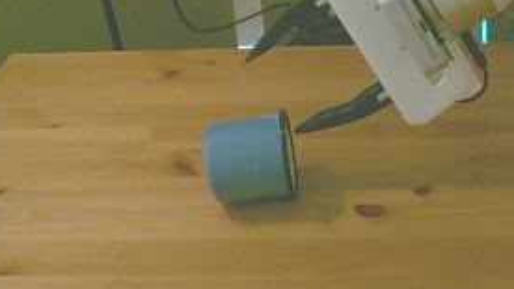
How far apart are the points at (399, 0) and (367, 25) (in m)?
0.036
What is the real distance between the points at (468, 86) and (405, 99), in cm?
6.1
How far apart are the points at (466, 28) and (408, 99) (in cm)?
8.7
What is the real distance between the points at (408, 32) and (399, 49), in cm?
1.8
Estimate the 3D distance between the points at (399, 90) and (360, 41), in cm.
6.0
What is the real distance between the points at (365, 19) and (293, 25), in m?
0.068
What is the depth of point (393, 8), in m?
0.671
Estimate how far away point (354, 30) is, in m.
0.676
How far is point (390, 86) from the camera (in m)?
0.693
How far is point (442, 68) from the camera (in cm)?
68.7
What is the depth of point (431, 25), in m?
0.665
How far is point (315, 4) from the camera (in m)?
0.676
